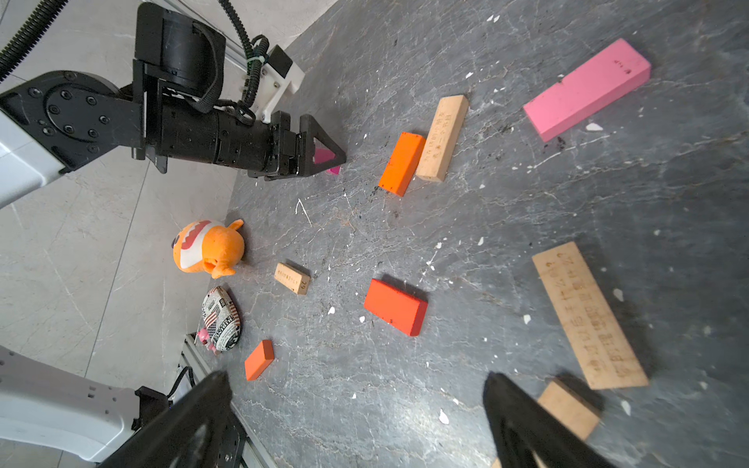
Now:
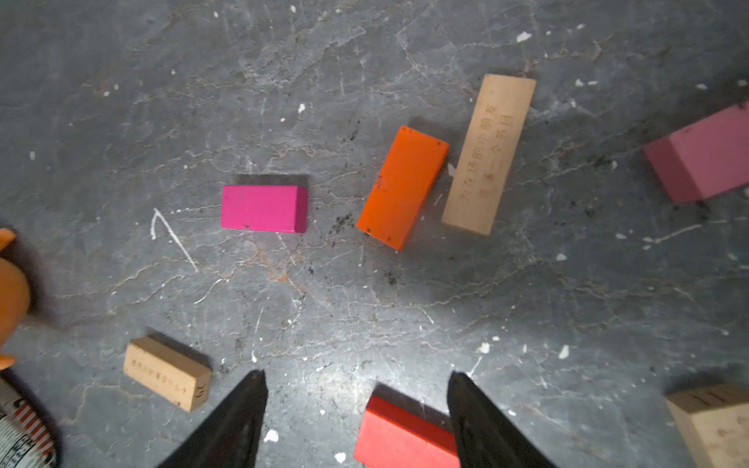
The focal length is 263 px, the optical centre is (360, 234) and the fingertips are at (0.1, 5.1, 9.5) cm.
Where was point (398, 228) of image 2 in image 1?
[396, 182]
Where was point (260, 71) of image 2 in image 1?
[350, 123]
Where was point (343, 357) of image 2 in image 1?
[369, 261]
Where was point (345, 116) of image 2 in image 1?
[383, 135]
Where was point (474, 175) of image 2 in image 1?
[431, 148]
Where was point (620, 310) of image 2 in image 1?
[513, 211]
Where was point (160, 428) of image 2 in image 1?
[284, 312]
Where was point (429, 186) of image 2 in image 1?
[413, 159]
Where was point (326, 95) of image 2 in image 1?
[376, 127]
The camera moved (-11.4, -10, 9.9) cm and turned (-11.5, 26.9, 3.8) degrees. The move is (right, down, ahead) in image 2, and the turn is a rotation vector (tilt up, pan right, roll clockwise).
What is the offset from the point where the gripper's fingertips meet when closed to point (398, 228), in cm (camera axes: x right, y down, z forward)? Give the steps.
Same point in image 1: (396, 182)
Lens distortion: small
Without the rotation = (396, 182) rotated by (11.5, -26.9, -3.8) degrees = (261, 120)
Shift in x = 261 − 398 = -137 px
Pixels from centre = 261 − 360 = -99 px
Depth = (focal length × move right − pixels from centre × move ahead) ÷ shift = (263 × (-11.4) − (-99) × 9.9) ÷ (-137) = (-2998.2 − (-980.1)) ÷ (-137) = -2018.1 ÷ (-137) = 14.7 cm
Right of the camera = (x − centre x) × depth ÷ focal length = (398 − 360) × 14.7 ÷ 263 = 2.1 cm
Down from the camera = (y − centre y) × depth ÷ focal length = (228 − 234) × 14.7 ÷ 263 = -0.3 cm
From the fingertips = (right, down, depth) − fingertips = (2.1, -0.3, 14.7) − (0.1, 5.1, 9.5) = (2.0, -5.4, 5.2) cm
Would closing now pinch that exact spot? no
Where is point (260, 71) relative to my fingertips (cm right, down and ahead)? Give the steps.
Same point in image 1: (350, 123)
Lens distortion: small
Without the rotation = (350, 123) rotated by (11.5, -26.9, -3.8) degrees = (190, 34)
Shift in x = 190 − 260 = -70 px
Pixels from centre = 190 − 360 = -170 px
Depth = (focal length × move right − pixels from centre × move ahead) ÷ shift = (263 × (-11.4) − (-170) × 9.9) ÷ (-70) = (-2998.2 − (-1683)) ÷ (-70) = -1315.2 ÷ (-70) = 18.8 cm
Right of the camera ≈ -7.2 cm
Down from the camera ≈ -10.8 cm
From the fingertips = (right, down, depth) − fingertips = (-7.2, -10.8, 18.8) − (0.1, 5.1, 9.5) = (-7.3, -15.9, 9.3) cm
Would closing now pinch that exact spot? no
